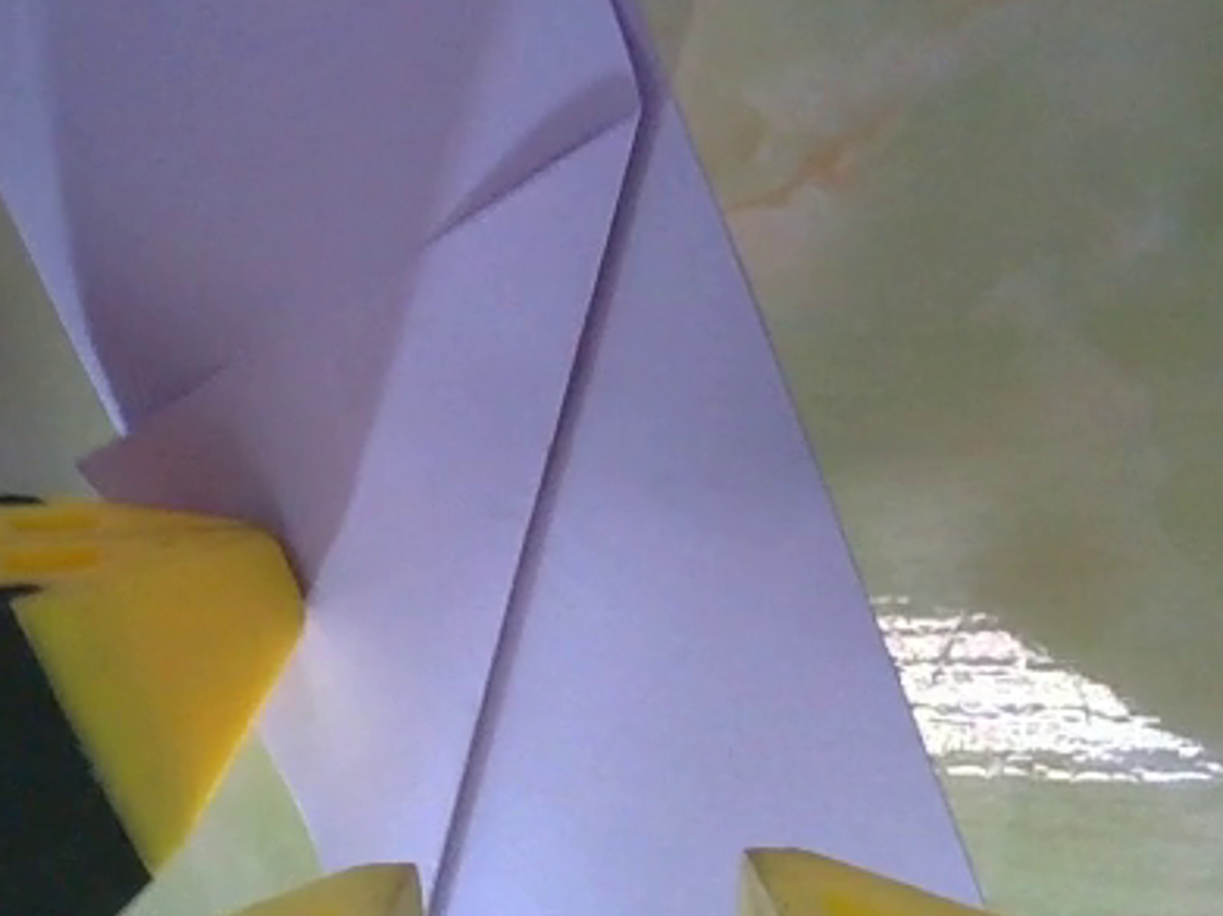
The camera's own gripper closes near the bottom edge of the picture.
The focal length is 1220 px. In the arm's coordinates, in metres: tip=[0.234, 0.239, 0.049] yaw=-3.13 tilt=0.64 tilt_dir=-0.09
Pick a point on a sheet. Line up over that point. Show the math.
Sheet: at (580, 626)
Going straight down, the gripper lands at: (800, 686)
Error right in the image ≈ -0.027 m
Error up in the image ≈ -0.001 m
Image right, in the arm's axes = (cos(yaw), sin(yaw)) = (cos(-3.13), sin(-3.13)) = (-1.000, -0.012)
Image up, in the arm's axes = (-sin(yaw), cos(yaw)) = (0.012, -1.000)
Move = error right · image right + error up · image up = -0.027 · (-1.000, -0.012) + (-0.001) · (0.012, -1.000) = (0.027, 0.001) m
Target = tip + move = (0.234, 0.239) + (0.027, 0.001) = (0.261, 0.240) m
Length of the move = √(0.027² + 0.001²) = 0.027 m
Already lined up (within 0.02 m)? 0.027 ≥ 0.02, so no
